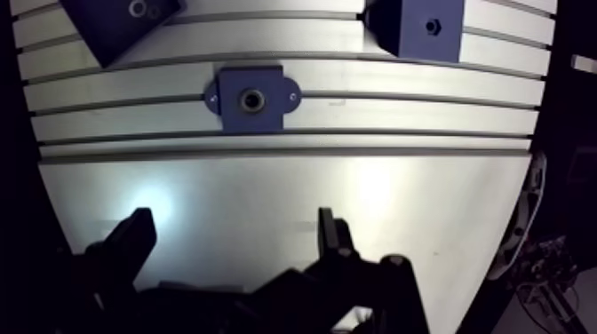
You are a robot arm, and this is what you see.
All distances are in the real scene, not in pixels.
Q1. How long would a straight line from the point at (x=563, y=186) to the point at (x=167, y=19) be? Roughly is fine. Write numbers in words.
A1. Two hundred thirty-one centimetres

Q2. Pick the farther one: the point at (x=530, y=36) or the point at (x=545, y=252).
A2. The point at (x=545, y=252)

Q3. Is the point at (x=563, y=186) nearer the camera than the point at (x=331, y=114), or is it the reverse?
A3. The point at (x=331, y=114)

Q4. Tell me whether the point at (x=494, y=249) is closer to the camera than the point at (x=167, y=19).
A4. Nope

Q5. So how far away from us is the point at (x=112, y=107) in this picture? Roughly is fine. Write numbers in words.
A5. Forty-one centimetres

